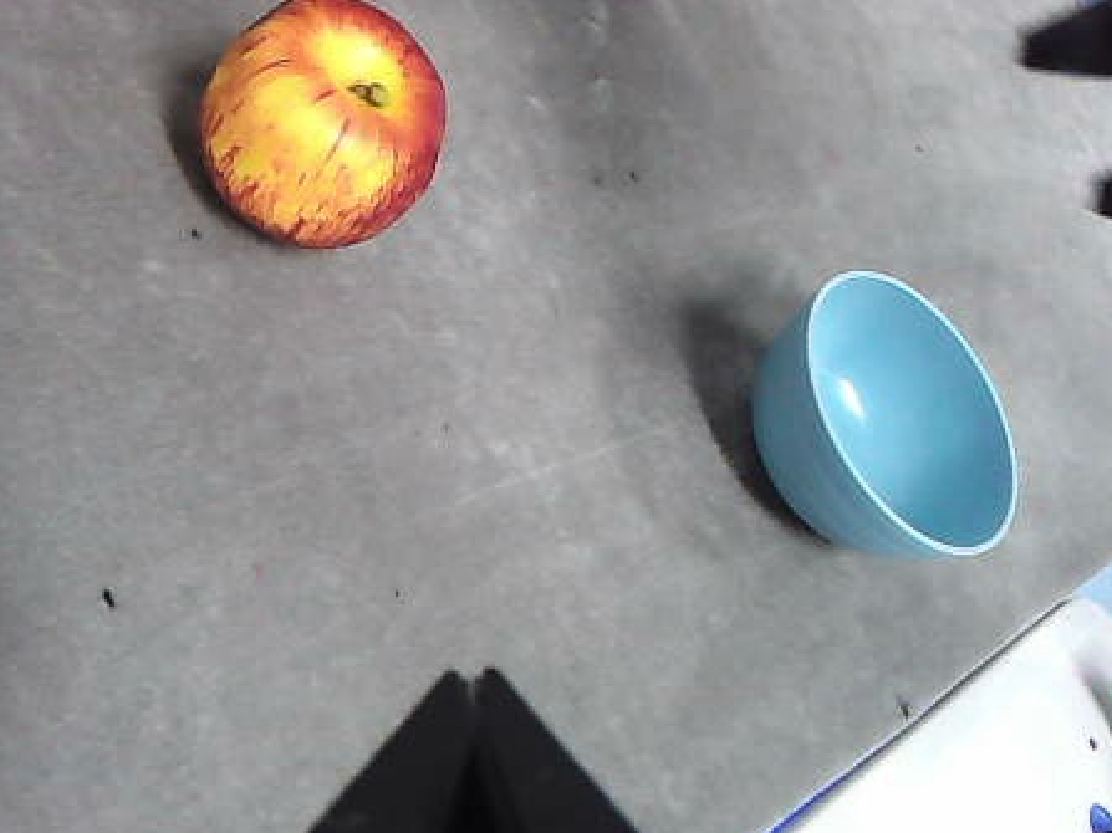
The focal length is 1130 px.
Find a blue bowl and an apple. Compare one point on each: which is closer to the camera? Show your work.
Blue bowl: at (884, 441), depth ≈ 50.6 cm
Apple: at (324, 98), depth ≈ 32.8 cm
Compare the depths: 32.8 < 50.6
Closer: apple
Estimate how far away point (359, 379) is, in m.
0.376
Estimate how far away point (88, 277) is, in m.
0.335
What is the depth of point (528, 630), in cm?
37.5
